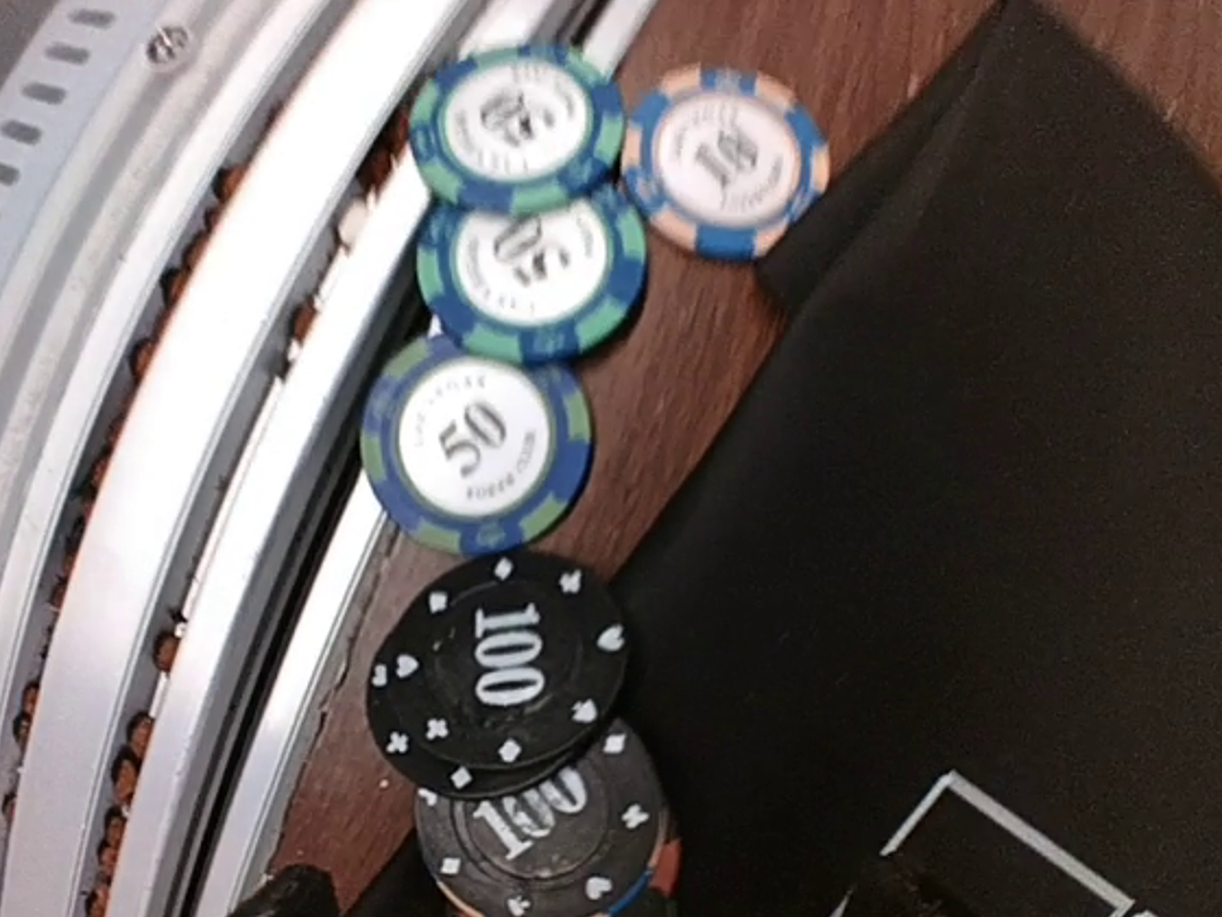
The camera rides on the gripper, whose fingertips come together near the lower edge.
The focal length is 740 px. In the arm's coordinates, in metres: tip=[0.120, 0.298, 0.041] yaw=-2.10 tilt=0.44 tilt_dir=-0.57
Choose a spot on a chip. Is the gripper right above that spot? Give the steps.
Chip: at (727, 160)
Where the gripper would land: (593, 871)
Error right in the picture: about 0.028 m
Error up in the picture: about 0.120 m
Picture right, in the arm's axes = (cos(yaw), sin(yaw)) = (cos(-2.10), sin(-2.10)) = (-0.505, -0.863)
Picture up, in the arm's axes = (-sin(yaw), cos(yaw)) = (0.863, -0.505)
Move = error right * picture right + error up * picture up = 0.028 * (-0.505, -0.863) + 0.120 * (0.863, -0.505) = (0.089, -0.085) m
Goal = tip + move = (0.120, 0.298) + (0.089, -0.085) = (0.209, 0.213) m
Length of the move = sqrt(0.089^2 + (-0.085)^2) = 0.123 m
Lined up (within 0.02 m)? 0.123 >= 0.02, so no
